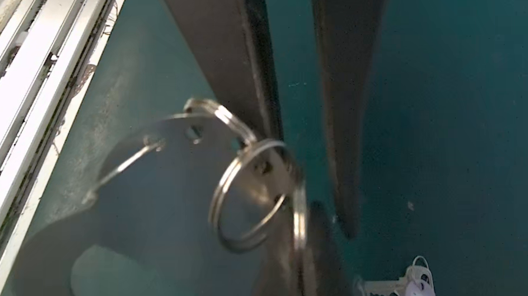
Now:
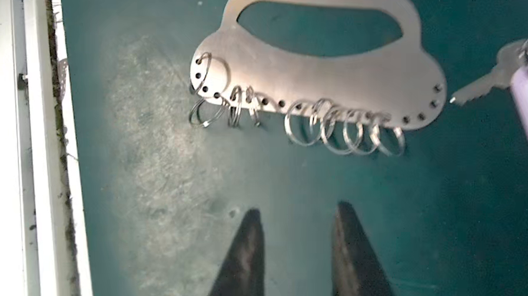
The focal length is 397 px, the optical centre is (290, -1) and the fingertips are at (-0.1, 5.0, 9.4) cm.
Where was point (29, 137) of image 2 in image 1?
[29, 109]
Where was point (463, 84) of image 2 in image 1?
[373, 279]
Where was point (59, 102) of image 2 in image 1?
[70, 96]
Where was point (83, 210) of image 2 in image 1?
[40, 198]
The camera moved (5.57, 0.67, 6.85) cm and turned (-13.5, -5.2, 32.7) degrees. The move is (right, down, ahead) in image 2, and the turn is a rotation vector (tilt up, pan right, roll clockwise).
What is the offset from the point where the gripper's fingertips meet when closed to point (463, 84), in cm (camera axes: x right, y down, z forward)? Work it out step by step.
In image 1: (373, 279)
Lens distortion: small, but non-square pixels can throw off triangulation
Estimated depth ≈ 22.3 cm
Right of the camera ≈ 9.8 cm
Down from the camera ≈ 4.5 cm
Offset = (right, down, depth) - fingertips = (9.8, 4.5, 22.3) - (-0.1, 5.0, 9.4) = (9.9, -0.5, 12.9) cm
Between the fingers? no
